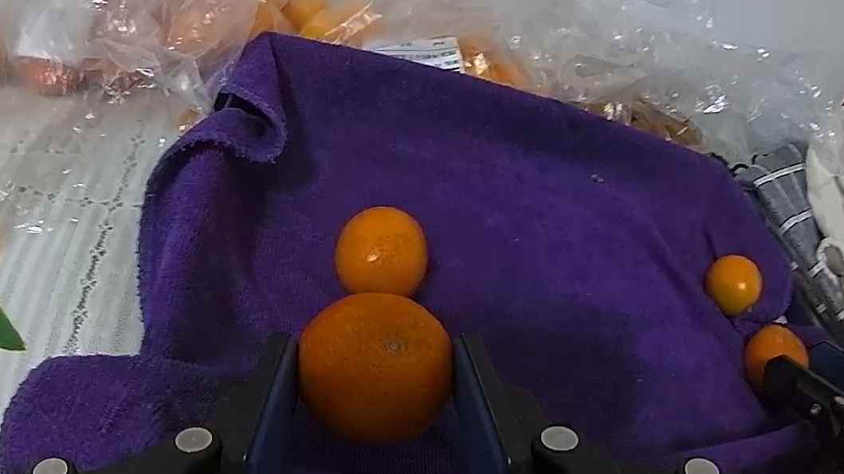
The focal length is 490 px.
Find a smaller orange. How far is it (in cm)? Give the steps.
Pixel: (381, 251)
Opposite edges: (336, 249), (427, 253)
Apparent size = sqrt((427 - 336)^2 + (253 - 249)^2) = 91 px
Real size: about 3.1 cm
Distance from the camera = focal length * real size / apparent size = 490 * 3.1 / 91 = 16.7 cm
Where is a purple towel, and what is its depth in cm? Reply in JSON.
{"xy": [543, 179], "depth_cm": 26.3}
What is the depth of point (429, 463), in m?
0.134
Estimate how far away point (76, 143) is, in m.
0.194
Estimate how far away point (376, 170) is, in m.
0.229
